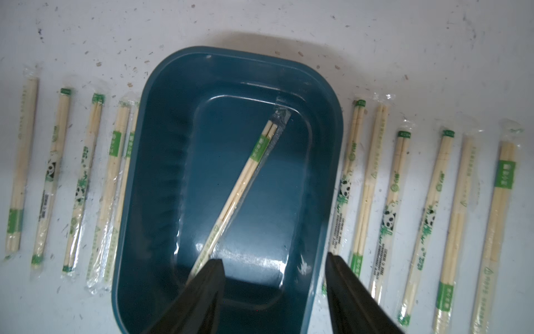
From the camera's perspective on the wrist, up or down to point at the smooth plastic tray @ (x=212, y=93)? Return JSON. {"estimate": "up"}
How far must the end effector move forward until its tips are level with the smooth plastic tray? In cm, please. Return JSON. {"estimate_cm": 15.5}
